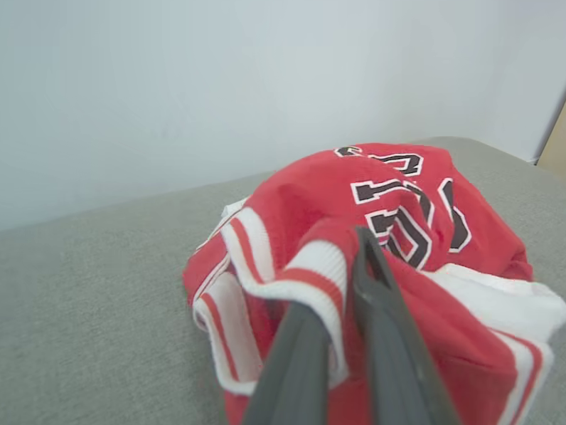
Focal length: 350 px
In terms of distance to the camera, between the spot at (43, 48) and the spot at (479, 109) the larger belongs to the spot at (479, 109).
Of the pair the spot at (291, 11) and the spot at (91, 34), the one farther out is the spot at (291, 11).
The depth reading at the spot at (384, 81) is 65.3 centimeters.
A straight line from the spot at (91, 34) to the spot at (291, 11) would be 26.3 centimeters long.
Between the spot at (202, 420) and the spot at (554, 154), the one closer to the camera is the spot at (202, 420).
